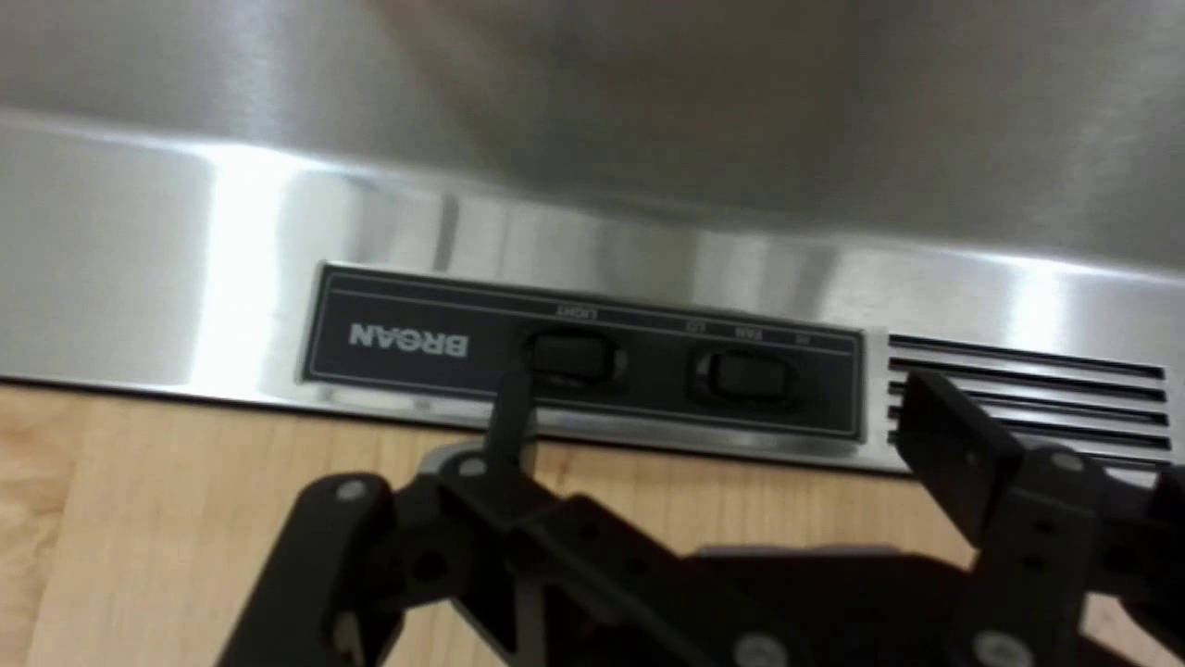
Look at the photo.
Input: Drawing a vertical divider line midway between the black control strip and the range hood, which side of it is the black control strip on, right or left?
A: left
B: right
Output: A
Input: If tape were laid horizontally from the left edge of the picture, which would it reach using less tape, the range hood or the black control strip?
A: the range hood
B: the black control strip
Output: B
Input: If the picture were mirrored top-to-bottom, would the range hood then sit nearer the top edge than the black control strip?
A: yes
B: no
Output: B
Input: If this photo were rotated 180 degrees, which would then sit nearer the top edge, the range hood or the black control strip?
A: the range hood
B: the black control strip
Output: B
